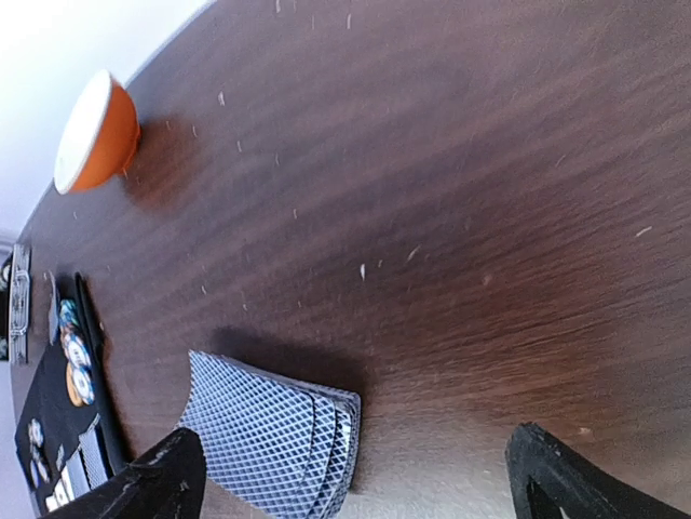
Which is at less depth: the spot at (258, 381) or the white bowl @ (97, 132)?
The spot at (258, 381).
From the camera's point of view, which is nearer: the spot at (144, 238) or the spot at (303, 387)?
The spot at (303, 387).
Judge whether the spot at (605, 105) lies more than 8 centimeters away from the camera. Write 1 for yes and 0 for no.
1
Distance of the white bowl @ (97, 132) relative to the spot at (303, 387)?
25.0 centimeters.
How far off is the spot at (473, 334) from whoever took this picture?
13.3 centimeters.
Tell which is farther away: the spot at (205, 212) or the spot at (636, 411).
The spot at (205, 212).
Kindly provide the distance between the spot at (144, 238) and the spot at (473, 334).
24.6 centimeters.
